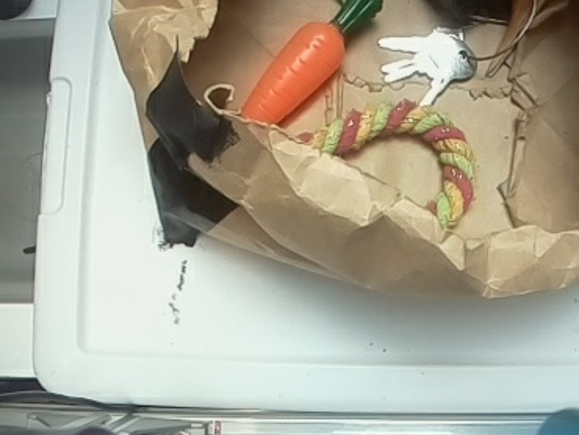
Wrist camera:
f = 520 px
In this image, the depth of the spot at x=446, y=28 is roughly 31.1cm.
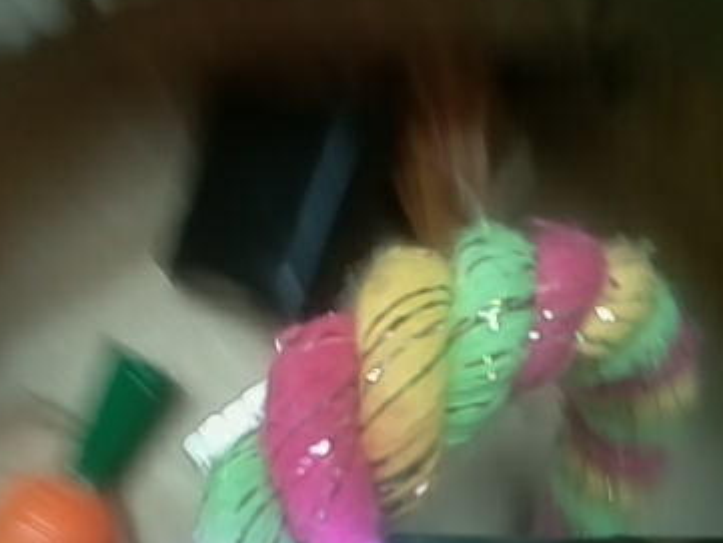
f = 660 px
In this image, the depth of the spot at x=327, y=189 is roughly 14.2cm.
